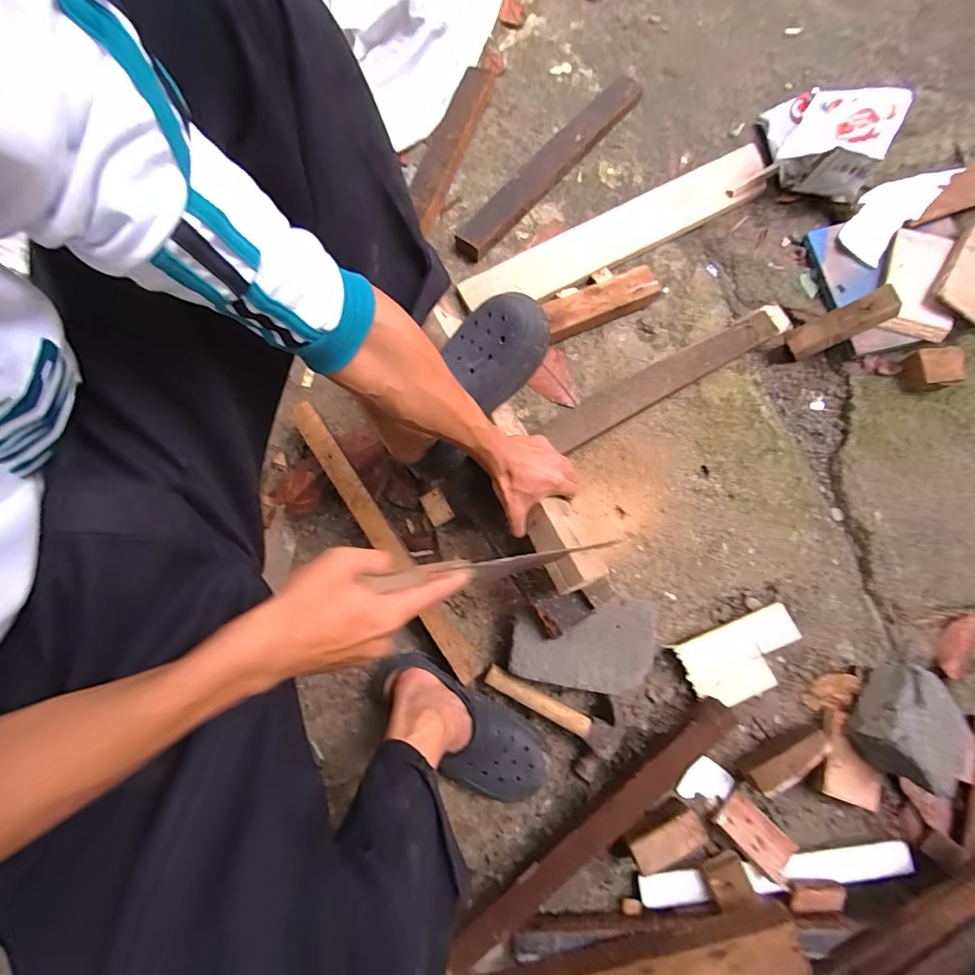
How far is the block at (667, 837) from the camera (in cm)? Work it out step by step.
Edge pixels: (629, 854), (703, 819)
Actual size: about 10.7 cm
Size in the image = sqrt((703 - 629)^2 + (854 - 819)^2) = 82 px
Focal length: about 460 px
Distance = focal length * actual size / size in the image = 460 * 10.7 / 82 = 60.0 cm
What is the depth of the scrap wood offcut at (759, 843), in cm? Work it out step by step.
Edge pixels: (718, 809), (787, 879)
Actual size: about 13.1 cm
Size in the image = sqrt((787 - 718)^2 + (879 - 809)^2) = 98 px
Distance = focal length * actual size / size in the image = 460 * 13.1 / 98 = 61.5 cm
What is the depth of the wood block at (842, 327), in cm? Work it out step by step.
Edge pixels: (787, 351), (898, 297)
Actual size: about 20.5 cm
Size in the image = sqrt((898 - 787)^2 + (351 - 297)^2) = 123 px
Distance = focal length * actual size / size in the image = 460 * 20.5 / 123 = 76.7 cm
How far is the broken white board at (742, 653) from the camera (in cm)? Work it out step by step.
Edge pixels: (687, 681), (801, 634)
Actual size: about 18.6 cm
Size in the image = sqrt((801 - 687)^2 + (681 - 634)^2) = 123 px
Distance = focal length * actual size / size in the image = 460 * 18.6 / 123 = 69.6 cm
